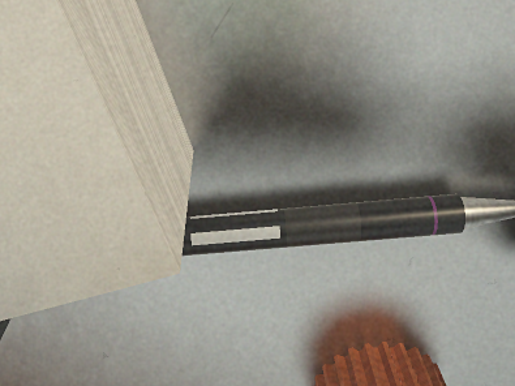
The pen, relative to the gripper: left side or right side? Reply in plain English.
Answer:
Easy: right.
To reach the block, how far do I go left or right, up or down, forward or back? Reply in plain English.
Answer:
Should be 3.5 cm to the left, 4.0 cm up and 3.4 cm back.
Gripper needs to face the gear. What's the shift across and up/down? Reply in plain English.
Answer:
Move the gripper 2.4 cm to the right and 3.2 cm down.
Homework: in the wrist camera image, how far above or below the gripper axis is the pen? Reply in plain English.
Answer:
Go 0.7 cm up.
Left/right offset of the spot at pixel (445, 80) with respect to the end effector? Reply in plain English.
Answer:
3.0 cm to the right, approximately.
